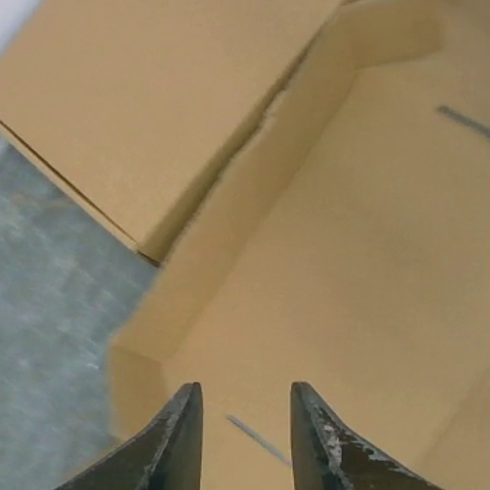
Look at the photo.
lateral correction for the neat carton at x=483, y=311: Right
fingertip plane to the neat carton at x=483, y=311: 146 mm
